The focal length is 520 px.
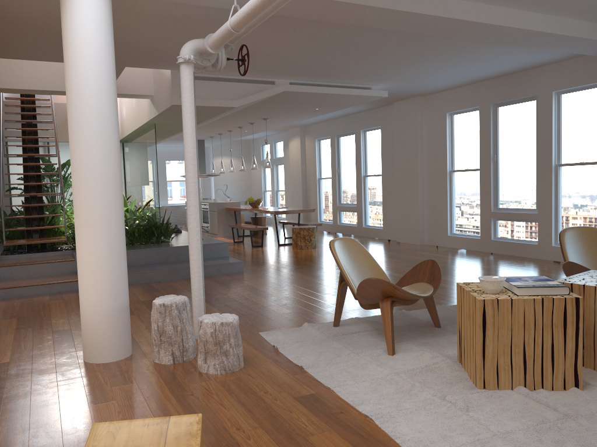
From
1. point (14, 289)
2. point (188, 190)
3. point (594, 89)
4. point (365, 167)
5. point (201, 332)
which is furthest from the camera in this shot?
point (365, 167)

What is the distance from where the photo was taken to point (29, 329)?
14.7 feet

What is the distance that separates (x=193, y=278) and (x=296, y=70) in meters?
3.90

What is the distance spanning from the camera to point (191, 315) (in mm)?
4798

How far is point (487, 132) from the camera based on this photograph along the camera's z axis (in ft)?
26.6

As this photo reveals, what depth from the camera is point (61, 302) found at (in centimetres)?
553

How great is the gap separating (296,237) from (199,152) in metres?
5.91

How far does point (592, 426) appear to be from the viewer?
2.38 m

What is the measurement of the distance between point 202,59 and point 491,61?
4.33m

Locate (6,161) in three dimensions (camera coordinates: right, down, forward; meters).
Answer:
(-5.99, -1.28, 10.62)

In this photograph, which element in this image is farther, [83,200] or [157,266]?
[157,266]

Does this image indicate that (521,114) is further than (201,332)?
Yes

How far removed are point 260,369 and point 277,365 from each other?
0.12 meters

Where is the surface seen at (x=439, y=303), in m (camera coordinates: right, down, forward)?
(1.34, 0.76, 4.92)

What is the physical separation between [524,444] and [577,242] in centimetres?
264

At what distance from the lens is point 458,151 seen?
887 centimetres

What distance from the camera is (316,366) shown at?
130 inches

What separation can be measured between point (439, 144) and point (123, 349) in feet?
23.0

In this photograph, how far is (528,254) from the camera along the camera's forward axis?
7.58m

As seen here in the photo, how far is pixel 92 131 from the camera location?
342 cm

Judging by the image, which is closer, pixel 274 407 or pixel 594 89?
pixel 274 407

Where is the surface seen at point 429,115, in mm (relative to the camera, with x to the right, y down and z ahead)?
(2360, -1942, 9283)

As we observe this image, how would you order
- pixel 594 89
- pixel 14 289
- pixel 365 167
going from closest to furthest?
1. pixel 14 289
2. pixel 594 89
3. pixel 365 167
